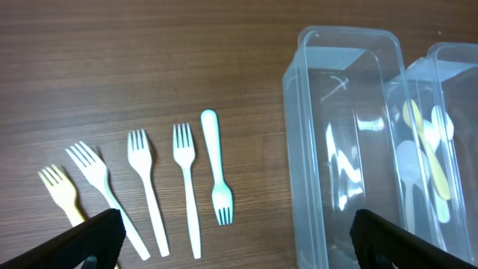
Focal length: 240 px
Say how far the tool tip is from the white fork at 183,146. (Unit: mm) A rough figure will do. Digits only.
247
How close are the fingertips to the yellow spoon at 441,180, distance-wise? (Unit: mm) A rough figure will do. Digits only.
422
